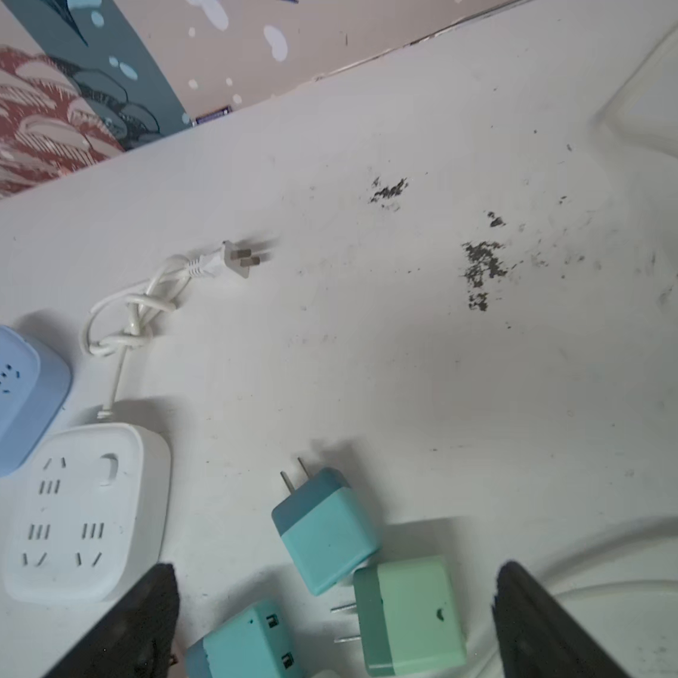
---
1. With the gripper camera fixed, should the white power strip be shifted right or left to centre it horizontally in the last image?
Right.
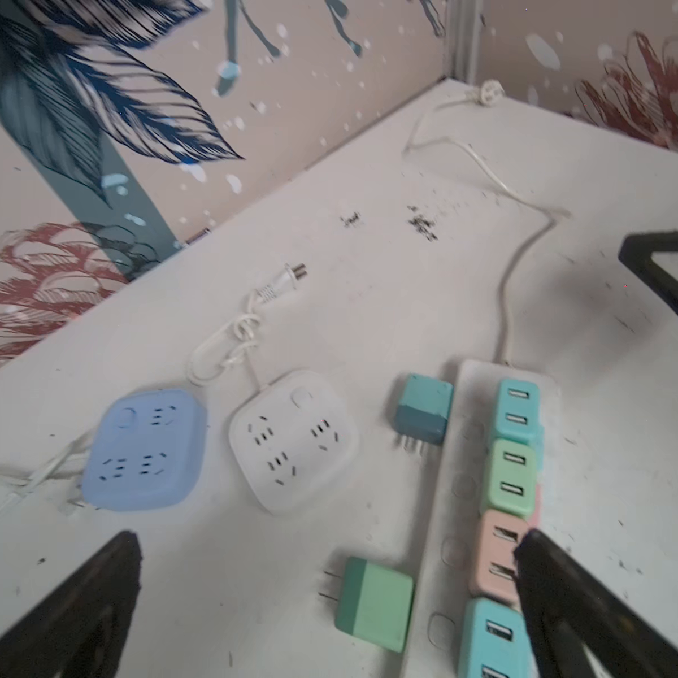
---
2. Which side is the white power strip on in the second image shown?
Right.
